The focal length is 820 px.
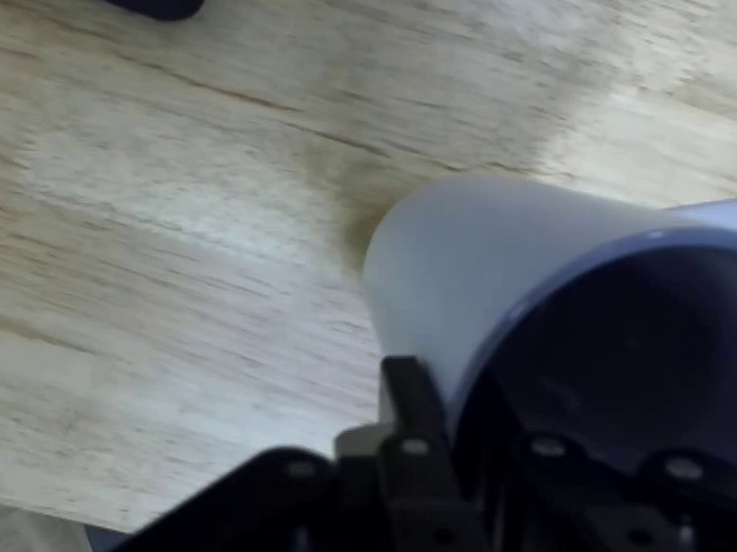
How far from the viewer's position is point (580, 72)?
303 millimetres

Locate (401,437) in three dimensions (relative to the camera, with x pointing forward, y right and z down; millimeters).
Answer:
(131, 5, 26)

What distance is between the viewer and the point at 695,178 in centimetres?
32.1

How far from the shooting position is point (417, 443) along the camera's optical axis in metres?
0.129

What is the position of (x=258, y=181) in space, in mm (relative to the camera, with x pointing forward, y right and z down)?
(292, -40, -34)

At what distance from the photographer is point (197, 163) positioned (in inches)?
11.28

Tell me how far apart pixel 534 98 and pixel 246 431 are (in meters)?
0.164

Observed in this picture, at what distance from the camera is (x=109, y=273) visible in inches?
11.41

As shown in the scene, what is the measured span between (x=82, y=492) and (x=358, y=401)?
0.114m

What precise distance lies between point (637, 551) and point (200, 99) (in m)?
0.225

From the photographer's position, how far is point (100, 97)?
276mm

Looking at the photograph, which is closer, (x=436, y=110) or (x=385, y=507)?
(x=385, y=507)

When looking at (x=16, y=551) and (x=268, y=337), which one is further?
(x=16, y=551)

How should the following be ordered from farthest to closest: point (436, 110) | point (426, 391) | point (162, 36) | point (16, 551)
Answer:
1. point (16, 551)
2. point (436, 110)
3. point (162, 36)
4. point (426, 391)

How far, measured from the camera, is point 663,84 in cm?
31.0

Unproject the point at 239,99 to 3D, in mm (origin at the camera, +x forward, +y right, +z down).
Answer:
(284, -45, -61)

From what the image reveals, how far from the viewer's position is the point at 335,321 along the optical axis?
0.309 m

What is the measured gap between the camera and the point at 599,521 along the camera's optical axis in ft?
0.336

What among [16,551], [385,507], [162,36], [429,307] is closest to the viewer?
[385,507]

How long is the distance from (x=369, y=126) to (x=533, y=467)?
190 mm

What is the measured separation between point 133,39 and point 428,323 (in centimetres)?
15.7

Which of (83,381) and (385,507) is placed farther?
(83,381)

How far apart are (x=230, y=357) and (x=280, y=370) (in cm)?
2.0
